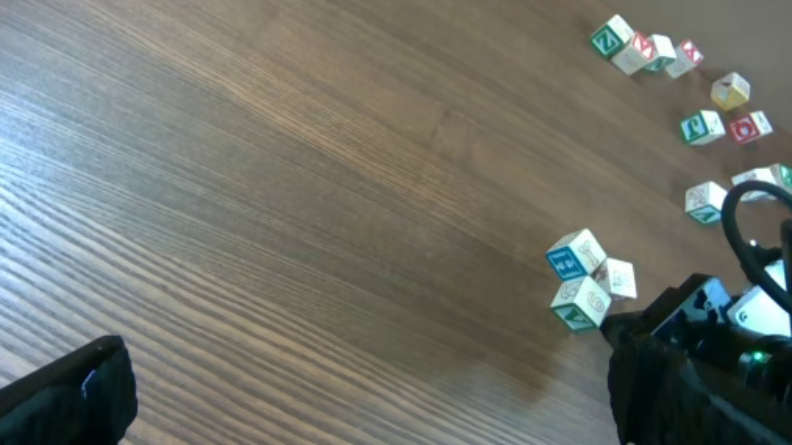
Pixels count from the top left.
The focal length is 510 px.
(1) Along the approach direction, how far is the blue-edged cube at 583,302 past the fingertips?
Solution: 9.4 in.
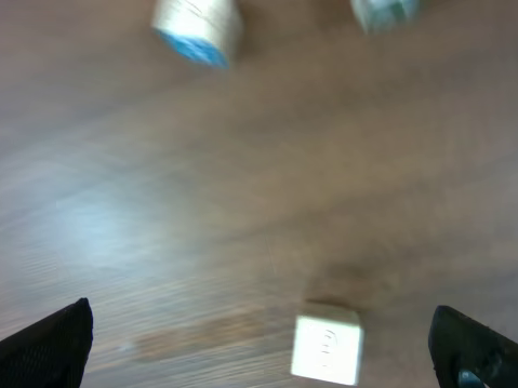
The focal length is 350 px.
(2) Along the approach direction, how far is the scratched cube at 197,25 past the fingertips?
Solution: 5.3 in.
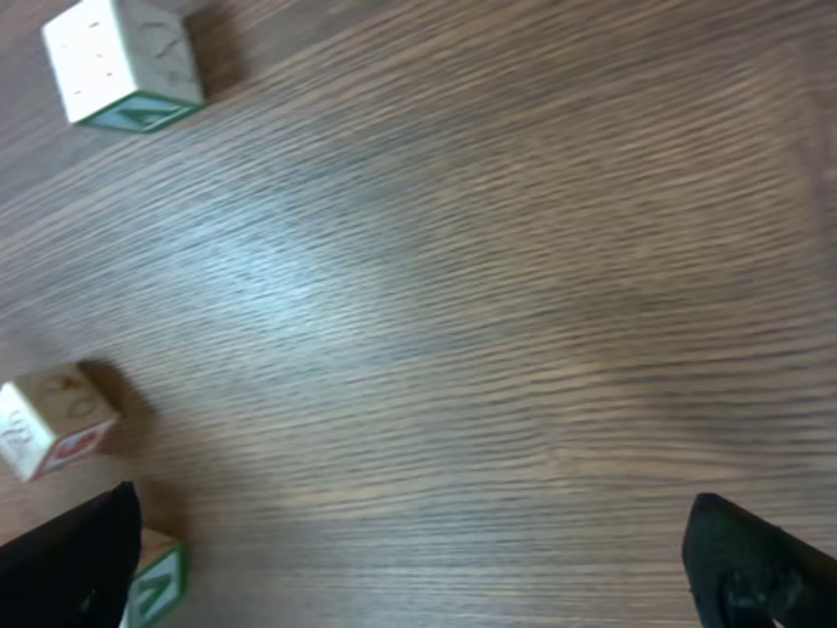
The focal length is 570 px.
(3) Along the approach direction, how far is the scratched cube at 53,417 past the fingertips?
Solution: 4.0 in.
